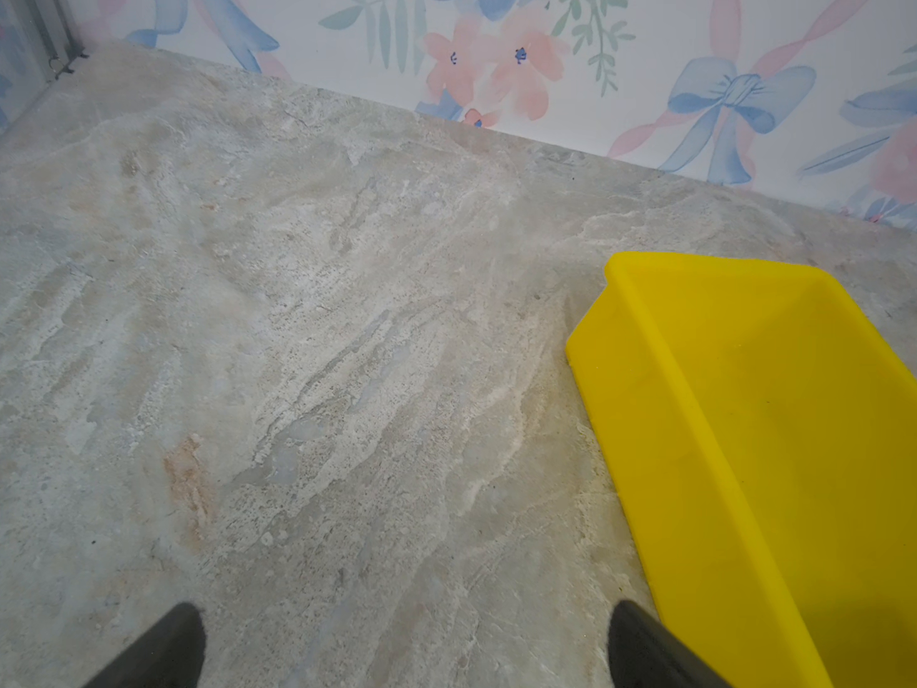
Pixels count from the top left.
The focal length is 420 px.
> My fingers vs the yellow bin @ (757,421): how far apart, left to right?
25.9cm right
